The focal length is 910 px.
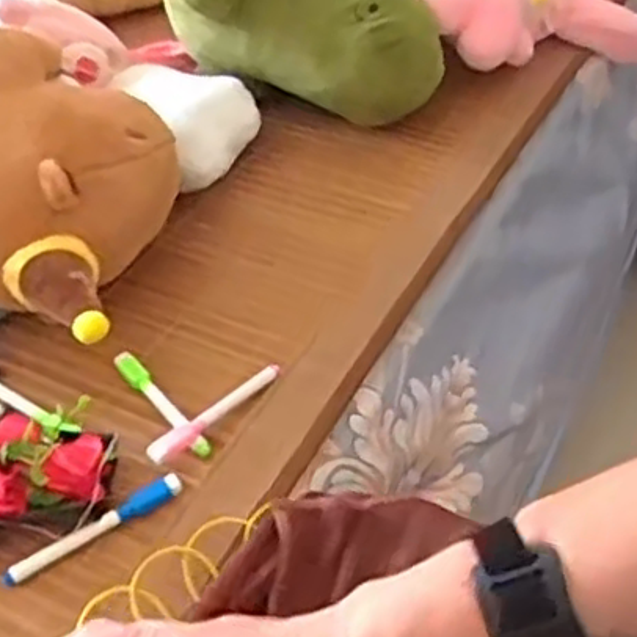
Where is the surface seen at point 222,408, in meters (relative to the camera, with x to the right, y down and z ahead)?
(-0.066, 0.062, 0.655)

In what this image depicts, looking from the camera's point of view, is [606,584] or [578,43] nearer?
[606,584]

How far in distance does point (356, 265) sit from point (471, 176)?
18.5 cm

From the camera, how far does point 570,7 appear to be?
1.007 meters

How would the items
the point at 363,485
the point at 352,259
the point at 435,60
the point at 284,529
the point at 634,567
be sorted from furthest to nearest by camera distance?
1. the point at 435,60
2. the point at 352,259
3. the point at 363,485
4. the point at 284,529
5. the point at 634,567

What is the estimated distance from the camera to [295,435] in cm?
64.5

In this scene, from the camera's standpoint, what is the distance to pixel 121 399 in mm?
681

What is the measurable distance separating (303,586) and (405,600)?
16.1 cm

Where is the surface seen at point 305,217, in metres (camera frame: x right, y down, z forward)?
(-0.011, -0.091, 0.823)

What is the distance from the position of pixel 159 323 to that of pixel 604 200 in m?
0.539

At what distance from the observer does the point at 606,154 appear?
3.342ft

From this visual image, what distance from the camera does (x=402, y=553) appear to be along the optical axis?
582 millimetres

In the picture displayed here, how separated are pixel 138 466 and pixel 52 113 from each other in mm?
263

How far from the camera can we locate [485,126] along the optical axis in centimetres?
92.6

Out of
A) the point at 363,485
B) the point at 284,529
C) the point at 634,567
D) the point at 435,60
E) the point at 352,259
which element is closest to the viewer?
the point at 634,567

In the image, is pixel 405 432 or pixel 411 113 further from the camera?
pixel 411 113

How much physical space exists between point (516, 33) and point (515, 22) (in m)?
0.012

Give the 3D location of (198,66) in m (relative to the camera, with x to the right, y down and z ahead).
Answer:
(-0.124, -0.261, 0.946)

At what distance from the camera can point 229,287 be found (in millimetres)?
774

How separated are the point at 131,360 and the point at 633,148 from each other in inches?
26.65

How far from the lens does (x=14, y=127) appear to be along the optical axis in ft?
2.230

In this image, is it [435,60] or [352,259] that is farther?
[435,60]

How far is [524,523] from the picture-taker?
0.392 metres
